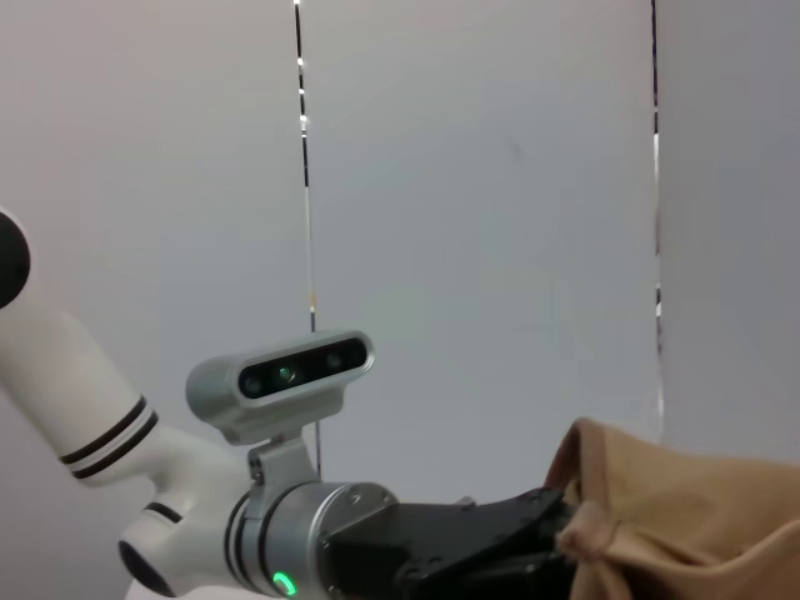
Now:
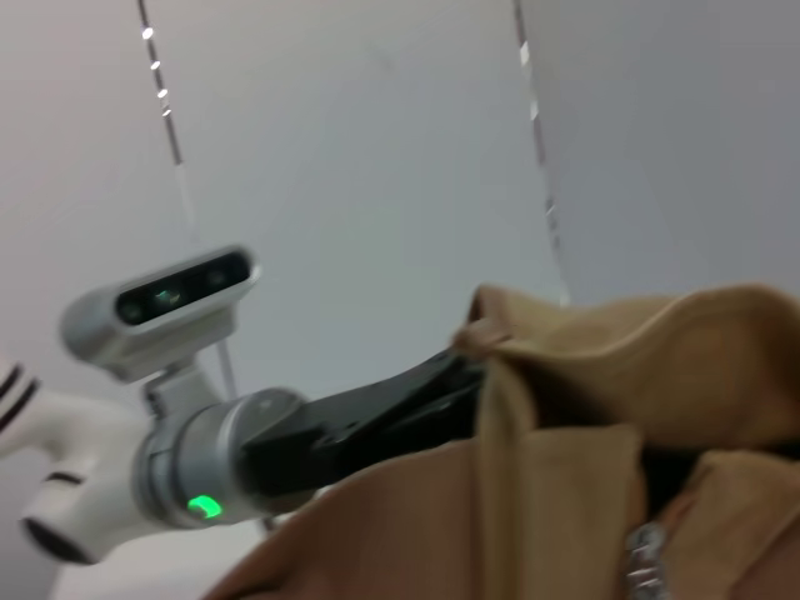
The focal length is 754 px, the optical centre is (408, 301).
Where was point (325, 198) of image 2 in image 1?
[437, 261]
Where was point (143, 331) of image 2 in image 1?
[259, 405]
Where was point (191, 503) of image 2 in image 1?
[276, 576]
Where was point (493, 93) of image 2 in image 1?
[619, 183]
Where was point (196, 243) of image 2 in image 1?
[310, 287]
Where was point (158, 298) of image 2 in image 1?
[277, 374]
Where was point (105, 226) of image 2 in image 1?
[231, 260]
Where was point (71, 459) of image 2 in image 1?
[172, 493]
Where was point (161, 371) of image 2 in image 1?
[267, 440]
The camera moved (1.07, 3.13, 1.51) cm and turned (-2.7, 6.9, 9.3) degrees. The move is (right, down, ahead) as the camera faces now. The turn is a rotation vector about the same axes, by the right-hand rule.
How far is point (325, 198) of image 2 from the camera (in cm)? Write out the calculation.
Same point in image 1: (437, 261)
Lens distortion: small
Without the rotation = (437, 261) rotated by (2.7, -6.9, -9.3) degrees = (337, 228)
Parallax in y = 228 - 198 = 30 px
Pixels from centre = 228 - 301 = -73 px
Depth = (focal length * move down - pixels from centre * move ahead) / parallax = (754 * 3.13 - (-73) * 1.51) / 30 = (2360.02 - (-110.23)) / 30 = 2470.25 / 30 = 82.3 cm
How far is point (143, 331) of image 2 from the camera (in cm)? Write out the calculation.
Same point in image 1: (259, 405)
Lens distortion: small
Without the rotation = (259, 405) rotated by (2.7, -6.9, -9.3) degrees = (180, 402)
Parallax in y = 402 - 331 = 71 px
Pixels from centre = 402 - 301 = 101 px
Depth = (focal length * move down - pixels from centre * move ahead) / parallax = (754 * 3.13 - 101 * 1.51) / 71 = (2360.02 - 152.51) / 71 = 2207.51 / 71 = 31.1 cm
